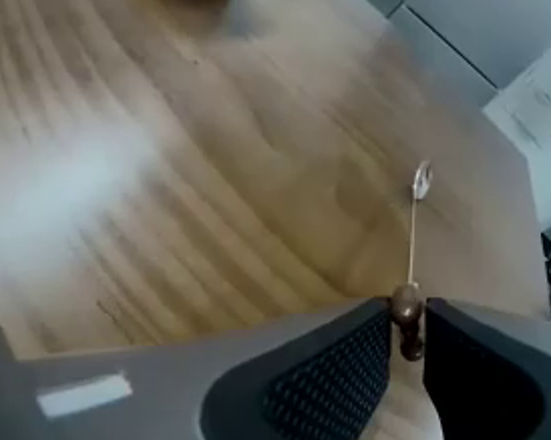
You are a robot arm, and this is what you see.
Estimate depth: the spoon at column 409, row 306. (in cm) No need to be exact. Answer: 10
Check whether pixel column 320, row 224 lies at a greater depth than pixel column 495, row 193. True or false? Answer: False
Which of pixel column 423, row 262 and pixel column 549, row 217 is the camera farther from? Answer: pixel column 549, row 217
